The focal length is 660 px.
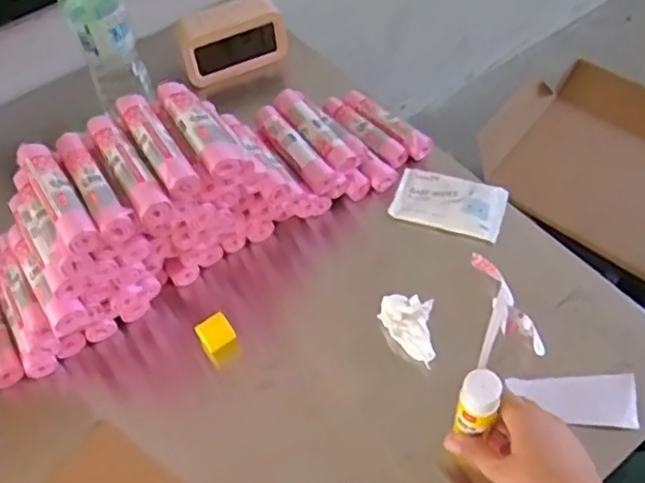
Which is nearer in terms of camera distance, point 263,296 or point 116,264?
point 116,264

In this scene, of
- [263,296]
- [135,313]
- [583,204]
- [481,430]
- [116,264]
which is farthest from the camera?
[583,204]

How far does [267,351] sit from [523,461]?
15.71 inches

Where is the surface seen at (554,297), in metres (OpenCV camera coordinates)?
(0.230, 0.056, 0.659)

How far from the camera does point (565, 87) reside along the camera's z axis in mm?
1436

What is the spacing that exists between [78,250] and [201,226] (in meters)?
0.119

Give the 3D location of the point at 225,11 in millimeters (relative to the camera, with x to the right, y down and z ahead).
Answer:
(-122, -290, 836)

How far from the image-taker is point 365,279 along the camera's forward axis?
0.774 meters

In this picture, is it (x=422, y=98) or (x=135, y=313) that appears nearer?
(x=135, y=313)

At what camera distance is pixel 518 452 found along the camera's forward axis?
488 millimetres

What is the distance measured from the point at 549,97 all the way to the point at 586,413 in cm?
89.1

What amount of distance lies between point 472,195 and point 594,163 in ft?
2.148

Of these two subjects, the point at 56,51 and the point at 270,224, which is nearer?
the point at 270,224

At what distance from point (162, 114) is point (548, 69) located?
131.4 centimetres

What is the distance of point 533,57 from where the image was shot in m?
1.693

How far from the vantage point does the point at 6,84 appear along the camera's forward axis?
0.853m

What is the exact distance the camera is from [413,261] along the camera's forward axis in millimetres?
743

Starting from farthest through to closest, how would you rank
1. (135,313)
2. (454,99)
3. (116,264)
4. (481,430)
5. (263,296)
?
(454,99) → (263,296) → (135,313) → (116,264) → (481,430)

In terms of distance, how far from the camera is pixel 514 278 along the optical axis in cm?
68.5

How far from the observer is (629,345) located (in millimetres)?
627

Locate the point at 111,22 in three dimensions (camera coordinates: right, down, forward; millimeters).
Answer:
(-229, -237, 718)

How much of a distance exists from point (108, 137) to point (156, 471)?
0.990 ft

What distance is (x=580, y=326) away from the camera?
2.106ft
